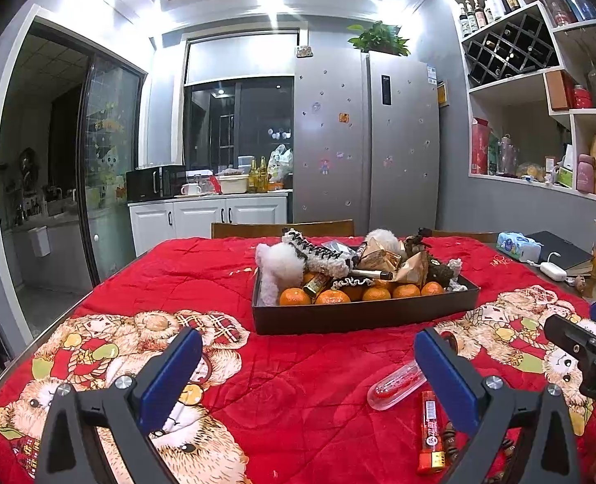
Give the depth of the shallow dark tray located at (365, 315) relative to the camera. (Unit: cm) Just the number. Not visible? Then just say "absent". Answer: 27.3
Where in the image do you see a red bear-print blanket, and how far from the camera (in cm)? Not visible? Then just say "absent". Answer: (307, 383), 20.0 cm
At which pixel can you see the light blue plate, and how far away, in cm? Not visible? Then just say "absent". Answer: absent
